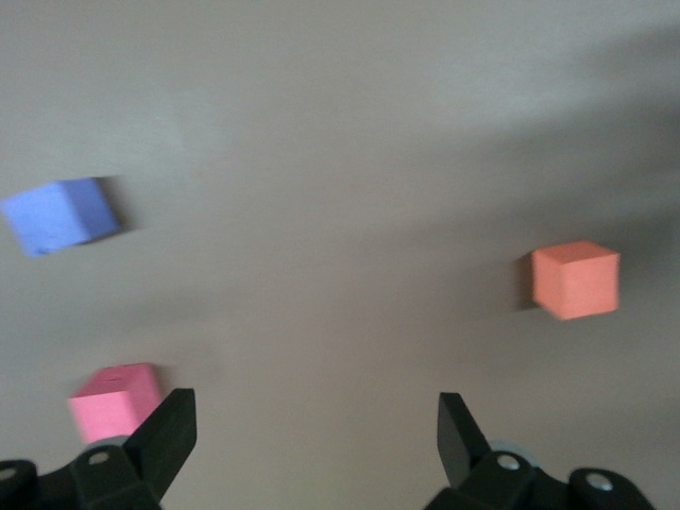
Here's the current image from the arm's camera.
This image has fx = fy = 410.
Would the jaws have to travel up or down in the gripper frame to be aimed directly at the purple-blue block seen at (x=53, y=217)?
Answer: For pointing at the purple-blue block seen at (x=53, y=217), the required vertical shift in gripper coordinates is up.
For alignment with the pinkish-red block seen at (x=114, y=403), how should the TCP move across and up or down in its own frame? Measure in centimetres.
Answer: The in-plane displacement from the gripper axis to the pinkish-red block seen at (x=114, y=403) amounts to 23.5 cm left and 11.5 cm down.
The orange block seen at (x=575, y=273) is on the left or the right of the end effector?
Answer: right
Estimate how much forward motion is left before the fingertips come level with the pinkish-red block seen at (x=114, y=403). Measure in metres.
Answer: 0.263 m in the pointing direction.
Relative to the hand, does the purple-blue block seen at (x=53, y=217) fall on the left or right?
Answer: It's left for the purple-blue block seen at (x=53, y=217).
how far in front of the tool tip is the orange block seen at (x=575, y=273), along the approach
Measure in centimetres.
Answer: It's 24.9 cm.
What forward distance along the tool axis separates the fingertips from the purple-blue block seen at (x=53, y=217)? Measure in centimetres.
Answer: Roughly 22.6 cm ahead of the tips.
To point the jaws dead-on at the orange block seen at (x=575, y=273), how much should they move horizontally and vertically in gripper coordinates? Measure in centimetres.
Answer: The alignment correction needed for the orange block seen at (x=575, y=273) in the gripper's own frame is 24.2 cm right and 2.7 cm up.
